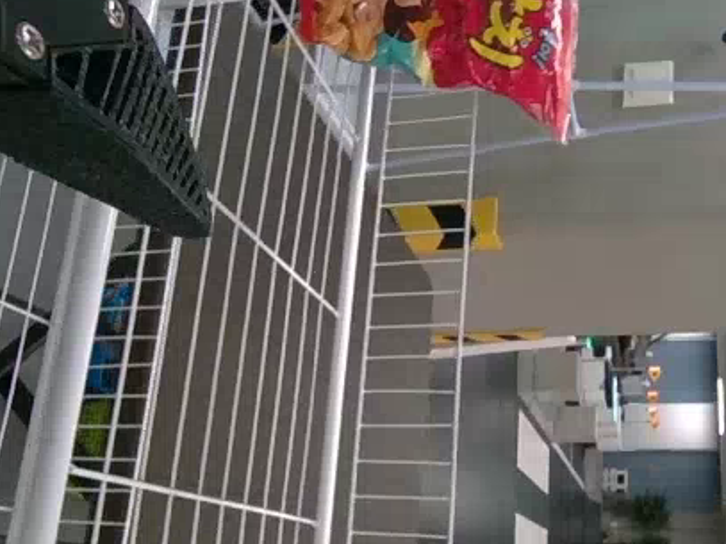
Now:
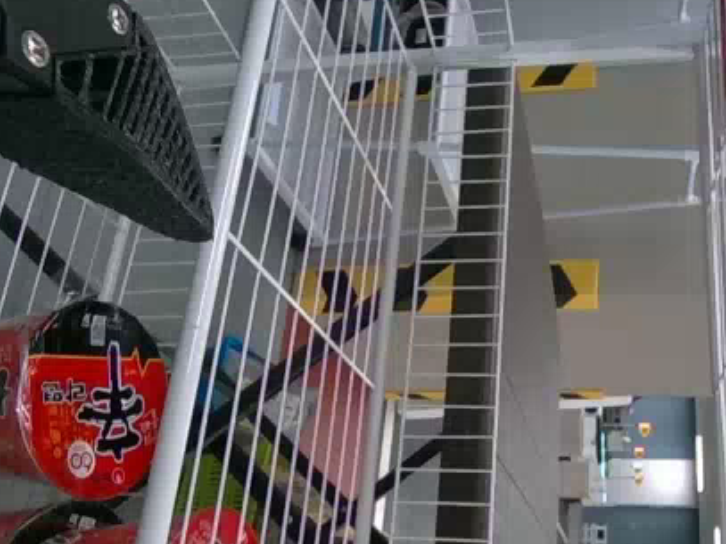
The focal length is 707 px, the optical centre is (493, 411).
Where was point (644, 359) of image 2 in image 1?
[668, 293]
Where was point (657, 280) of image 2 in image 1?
[682, 209]
